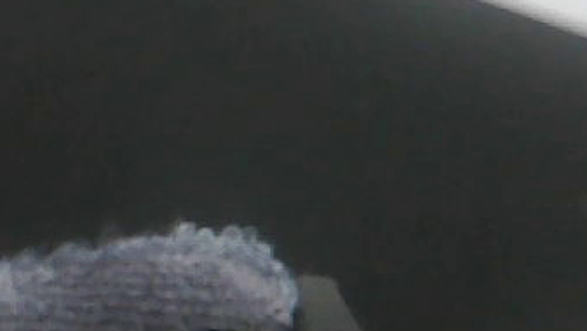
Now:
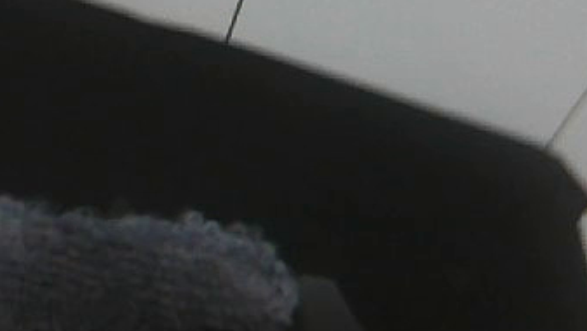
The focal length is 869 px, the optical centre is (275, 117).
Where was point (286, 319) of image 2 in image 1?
on the gripper
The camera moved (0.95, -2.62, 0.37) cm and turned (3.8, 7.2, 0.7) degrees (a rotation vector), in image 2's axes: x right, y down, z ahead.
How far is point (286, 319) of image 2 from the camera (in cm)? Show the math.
In image 1: it moves with the camera, so can't triangulate
Depth ~ 10.3 cm
